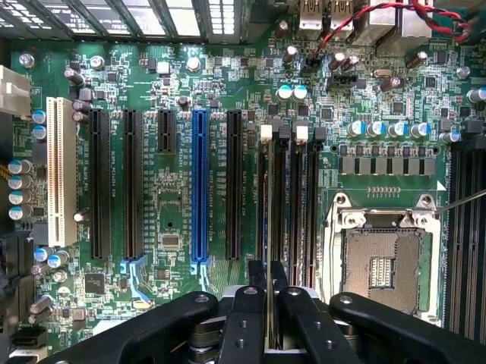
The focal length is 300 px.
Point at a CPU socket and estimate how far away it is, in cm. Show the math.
Location: (380, 266)
Edges: (322, 257), (440, 259)
Span in the image = sqrt((440 - 322)^2 + (259 - 257)^2) = 118 px
Actual span ≈ 7.8 cm
Depth = focal length * actual span / span in the image = 300 * 7.8 / 118 = 19.8 cm
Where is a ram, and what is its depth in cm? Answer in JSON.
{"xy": [269, 227], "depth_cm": 18.4}
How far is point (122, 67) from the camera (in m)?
0.182
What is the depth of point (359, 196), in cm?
19.0
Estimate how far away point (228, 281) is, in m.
0.190
